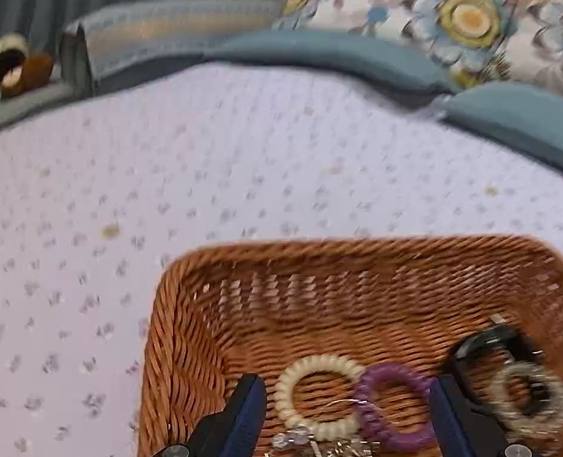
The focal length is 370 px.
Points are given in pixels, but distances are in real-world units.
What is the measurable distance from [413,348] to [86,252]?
29.1cm

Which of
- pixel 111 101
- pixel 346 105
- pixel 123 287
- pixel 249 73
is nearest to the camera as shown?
pixel 123 287

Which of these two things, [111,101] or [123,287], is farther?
[111,101]

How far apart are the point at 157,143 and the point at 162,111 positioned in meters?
0.173

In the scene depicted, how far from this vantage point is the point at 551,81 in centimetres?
62.2

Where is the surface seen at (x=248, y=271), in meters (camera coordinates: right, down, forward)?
(-0.020, 0.025, 0.223)

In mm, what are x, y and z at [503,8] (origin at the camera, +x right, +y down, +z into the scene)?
(526, -607, 707)

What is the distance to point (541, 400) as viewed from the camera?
0.150 meters

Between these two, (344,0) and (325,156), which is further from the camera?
(344,0)

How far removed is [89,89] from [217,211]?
80.8cm

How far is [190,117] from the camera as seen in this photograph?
0.611 m

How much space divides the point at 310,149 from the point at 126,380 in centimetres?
43.2

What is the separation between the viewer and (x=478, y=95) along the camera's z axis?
61.0cm

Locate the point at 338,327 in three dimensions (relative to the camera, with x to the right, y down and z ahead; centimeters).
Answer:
(3.8, 6.6, 23.7)

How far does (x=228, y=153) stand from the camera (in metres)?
0.484

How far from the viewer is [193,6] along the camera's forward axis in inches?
37.54

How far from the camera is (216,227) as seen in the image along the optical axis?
0.346 meters

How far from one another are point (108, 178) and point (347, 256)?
13.39 inches

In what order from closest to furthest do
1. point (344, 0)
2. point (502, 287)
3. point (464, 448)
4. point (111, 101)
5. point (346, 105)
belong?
point (464, 448)
point (502, 287)
point (346, 105)
point (111, 101)
point (344, 0)

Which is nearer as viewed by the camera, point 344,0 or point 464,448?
point 464,448

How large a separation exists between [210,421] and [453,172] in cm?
50.5

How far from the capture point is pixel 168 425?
0.133 metres

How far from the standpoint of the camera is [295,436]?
163mm
